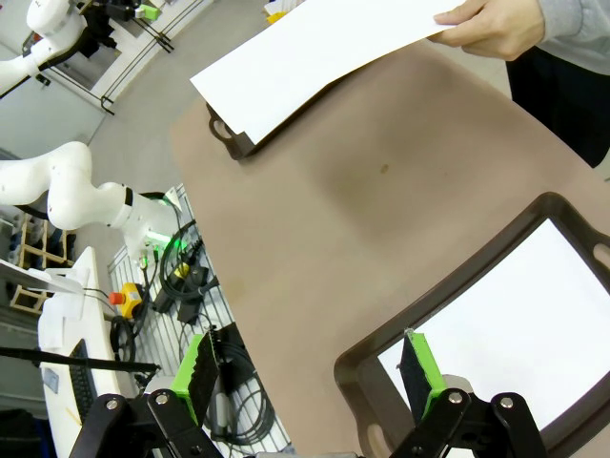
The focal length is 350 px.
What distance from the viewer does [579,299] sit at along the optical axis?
1.069 feet

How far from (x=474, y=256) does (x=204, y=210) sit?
53.6cm

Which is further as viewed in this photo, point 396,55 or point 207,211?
point 207,211

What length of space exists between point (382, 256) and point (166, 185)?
215.1cm

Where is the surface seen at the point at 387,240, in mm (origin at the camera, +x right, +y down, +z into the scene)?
(117, 4, 493)

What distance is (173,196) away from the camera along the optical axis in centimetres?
99.0

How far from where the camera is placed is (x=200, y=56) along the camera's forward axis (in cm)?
275.2

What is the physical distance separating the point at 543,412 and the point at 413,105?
19.99 inches

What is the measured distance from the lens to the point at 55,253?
2.805m

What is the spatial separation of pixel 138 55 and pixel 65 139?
138.2 cm

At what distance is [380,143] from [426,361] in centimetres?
49.0

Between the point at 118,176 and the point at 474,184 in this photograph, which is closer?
the point at 474,184

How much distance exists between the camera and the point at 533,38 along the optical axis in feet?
0.833

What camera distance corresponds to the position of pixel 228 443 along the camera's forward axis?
625 millimetres

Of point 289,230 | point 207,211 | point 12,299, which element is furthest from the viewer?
point 12,299

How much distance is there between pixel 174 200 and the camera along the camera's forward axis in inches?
38.63

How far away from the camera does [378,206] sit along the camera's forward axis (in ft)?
1.694

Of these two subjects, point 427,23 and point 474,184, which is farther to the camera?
point 474,184

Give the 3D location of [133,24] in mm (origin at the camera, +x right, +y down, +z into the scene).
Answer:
(-1921, -2370, 2947)

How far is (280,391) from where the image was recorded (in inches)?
19.57

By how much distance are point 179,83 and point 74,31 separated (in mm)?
2548

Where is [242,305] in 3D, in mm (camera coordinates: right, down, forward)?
(-112, 118, 585)

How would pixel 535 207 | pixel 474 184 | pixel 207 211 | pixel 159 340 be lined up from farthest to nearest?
pixel 159 340, pixel 207 211, pixel 474 184, pixel 535 207
